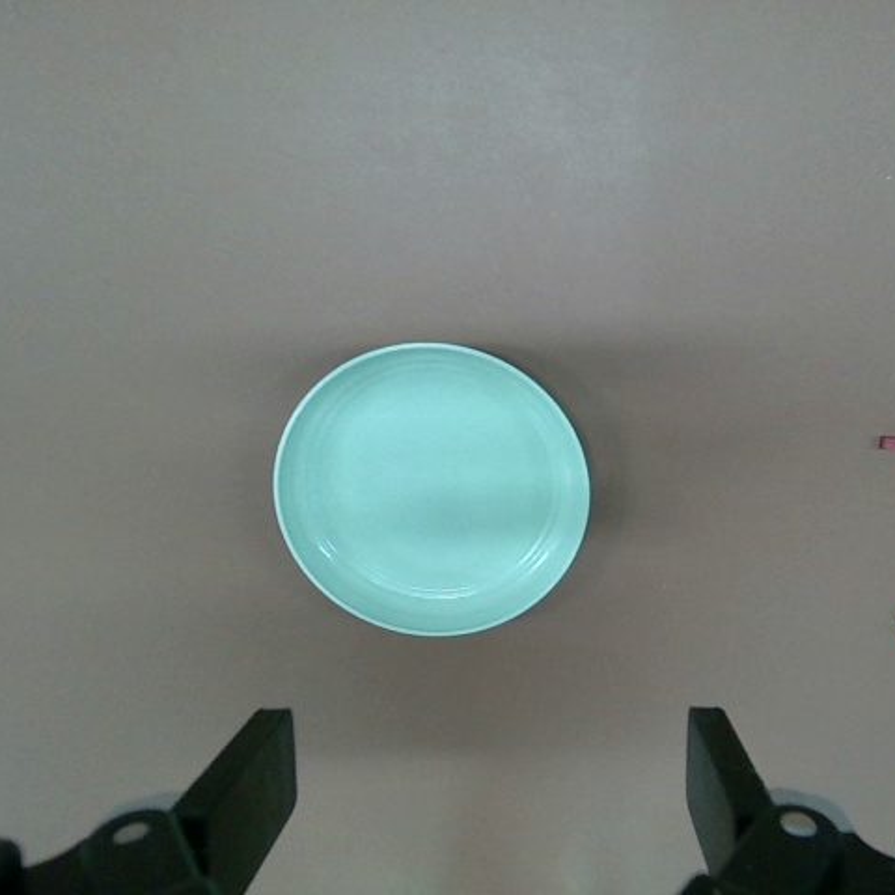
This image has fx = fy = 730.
How far left/right, up/down and in/out from the fingertips is the green plate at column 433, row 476? Answer in a sentence.
I can touch the green plate with my fingertips by moving 5.8 cm left, 2.1 cm up and 31.2 cm forward.

